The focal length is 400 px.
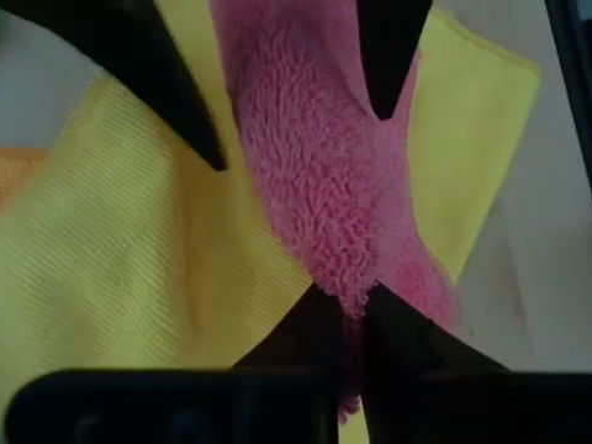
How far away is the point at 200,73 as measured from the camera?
179mm

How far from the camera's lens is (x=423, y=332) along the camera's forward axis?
0.069 metres

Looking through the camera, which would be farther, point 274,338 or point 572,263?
point 572,263

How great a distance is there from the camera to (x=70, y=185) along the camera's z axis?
15.3 centimetres

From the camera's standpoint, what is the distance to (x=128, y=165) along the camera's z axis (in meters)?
0.158

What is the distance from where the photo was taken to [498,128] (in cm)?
20.3

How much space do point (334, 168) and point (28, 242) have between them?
4.54 inches

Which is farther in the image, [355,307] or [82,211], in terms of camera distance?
[82,211]

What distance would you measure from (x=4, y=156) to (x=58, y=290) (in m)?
0.069

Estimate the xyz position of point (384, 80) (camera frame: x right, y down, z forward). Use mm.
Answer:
(26, -41, 116)

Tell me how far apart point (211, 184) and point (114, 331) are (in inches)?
2.75

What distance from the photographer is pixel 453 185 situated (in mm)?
198

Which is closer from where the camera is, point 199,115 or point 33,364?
point 199,115

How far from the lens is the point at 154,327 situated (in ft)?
0.476

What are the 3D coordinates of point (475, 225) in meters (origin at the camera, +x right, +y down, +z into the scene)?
(0.091, 0.002, 0.197)

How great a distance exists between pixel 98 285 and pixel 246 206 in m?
0.066

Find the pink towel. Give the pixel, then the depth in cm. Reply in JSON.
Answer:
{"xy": [323, 185], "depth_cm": 10.4}

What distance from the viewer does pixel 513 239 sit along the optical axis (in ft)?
0.666
